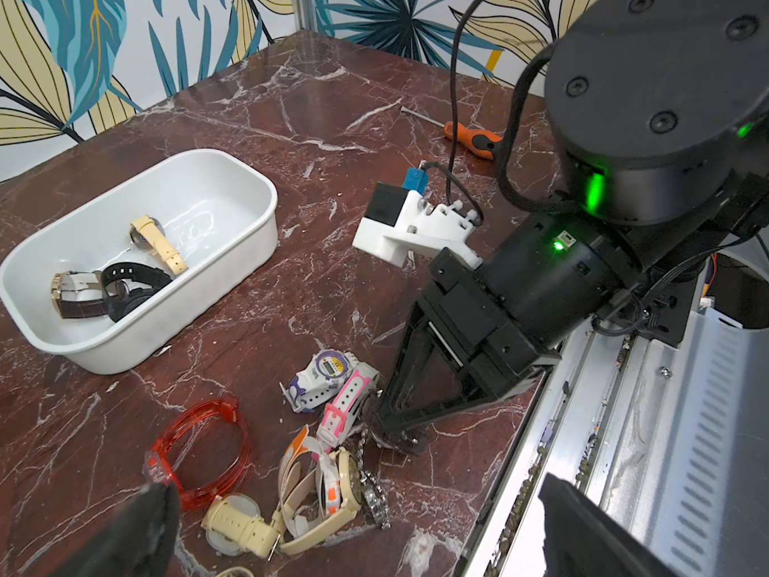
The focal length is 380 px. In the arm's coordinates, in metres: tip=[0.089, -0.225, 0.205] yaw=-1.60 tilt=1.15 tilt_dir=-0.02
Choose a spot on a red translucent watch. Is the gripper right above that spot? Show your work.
Red translucent watch: at (221, 408)
Where the gripper would land: (361, 568)
Gap right in the image ≈ -0.115 m
Gap up in the image ≈ 0.101 m
Image right, in the arm's axes = (cos(yaw), sin(yaw)) = (cos(-1.60), sin(-1.60)) = (-0.029, -1.000)
Image up, in the arm's axes = (-sin(yaw), cos(yaw)) = (1.000, -0.029)
Move = gap right × image right + gap up × image up = -0.115 × (-0.029, -1.000) + 0.101 × (1.000, -0.029) = (0.104, 0.112) m
Target = tip + move = (0.089, -0.225) + (0.104, 0.112) = (0.193, -0.113) m
Length of the move = √(0.104² + 0.112²) = 0.153 m
Lined up (within 0.02 m)? 0.153 ≥ 0.02, so no
